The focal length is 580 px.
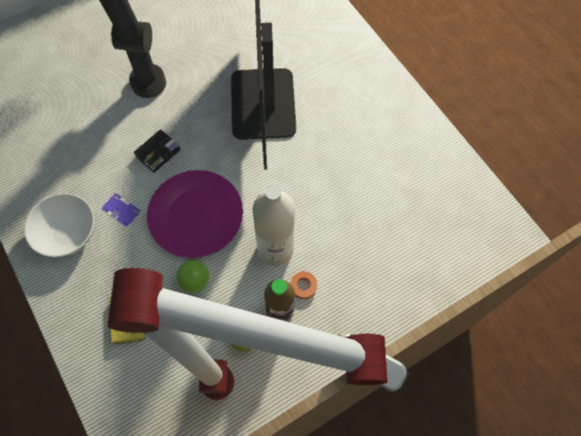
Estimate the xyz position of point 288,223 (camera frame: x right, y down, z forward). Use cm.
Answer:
(-0.5, 1.2, 118.3)

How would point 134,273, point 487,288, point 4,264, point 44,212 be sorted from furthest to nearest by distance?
1. point 4,264
2. point 44,212
3. point 487,288
4. point 134,273

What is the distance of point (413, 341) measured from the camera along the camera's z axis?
101.5 cm

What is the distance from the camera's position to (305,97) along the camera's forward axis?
5.191 ft

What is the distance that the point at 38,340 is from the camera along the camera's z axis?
2121 millimetres

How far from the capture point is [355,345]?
78.5cm

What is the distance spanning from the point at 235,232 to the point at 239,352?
11.28 inches

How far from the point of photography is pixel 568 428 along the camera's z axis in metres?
2.016

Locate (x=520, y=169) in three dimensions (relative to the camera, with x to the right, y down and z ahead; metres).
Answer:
(0.953, -0.201, 2.419)

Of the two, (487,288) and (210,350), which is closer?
(487,288)

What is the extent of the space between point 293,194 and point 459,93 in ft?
4.637

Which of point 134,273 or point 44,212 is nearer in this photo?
point 134,273

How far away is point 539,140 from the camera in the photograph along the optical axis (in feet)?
8.120

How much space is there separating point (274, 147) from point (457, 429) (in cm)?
120.4

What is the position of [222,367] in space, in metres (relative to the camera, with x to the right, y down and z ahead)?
(-0.137, 0.303, 1.185)

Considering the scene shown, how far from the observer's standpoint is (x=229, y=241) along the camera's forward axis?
139.8 centimetres

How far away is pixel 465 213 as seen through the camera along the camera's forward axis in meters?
1.449

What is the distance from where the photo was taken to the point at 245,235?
142.1 centimetres

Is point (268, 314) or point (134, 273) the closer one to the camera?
point (134, 273)

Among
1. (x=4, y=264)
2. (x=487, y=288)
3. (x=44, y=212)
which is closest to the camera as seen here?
(x=487, y=288)

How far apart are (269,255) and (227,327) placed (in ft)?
2.088

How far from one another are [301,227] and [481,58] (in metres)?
1.651

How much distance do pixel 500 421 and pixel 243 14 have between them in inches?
62.64
